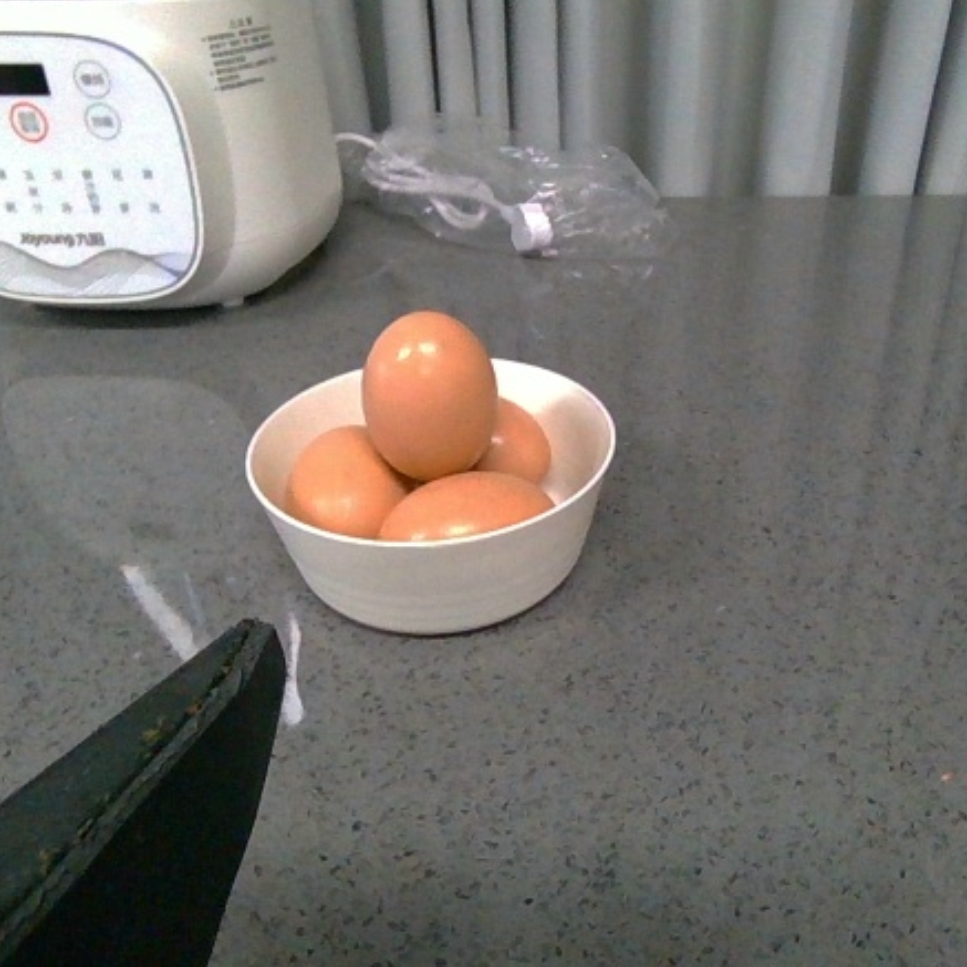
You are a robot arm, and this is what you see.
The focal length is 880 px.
The TCP must translate sideways to align with the egg near (x=430, y=394), by 4.5 centimetres left.
The sideways correction needed to align the end effector with the round white bowl near (x=443, y=572) is 3.9 centimetres left.
The fingertips would draw level with the egg near (x=430, y=394) after a forward move of 16.2 centimetres.
The forward distance from the fingertips along the approach axis to the round white bowl near (x=443, y=572) is 12.2 centimetres.
